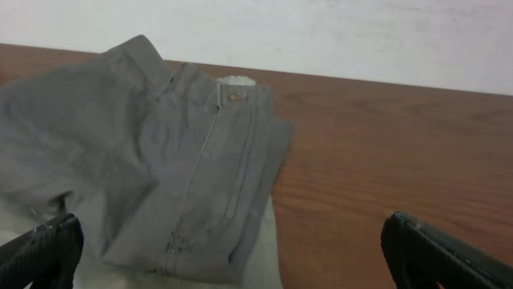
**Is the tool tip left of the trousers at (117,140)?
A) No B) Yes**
A

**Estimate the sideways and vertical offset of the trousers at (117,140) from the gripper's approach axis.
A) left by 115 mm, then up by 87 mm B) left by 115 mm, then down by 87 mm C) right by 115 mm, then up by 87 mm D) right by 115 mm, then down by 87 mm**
B

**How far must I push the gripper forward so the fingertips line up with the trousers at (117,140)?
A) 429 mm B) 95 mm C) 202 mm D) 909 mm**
C

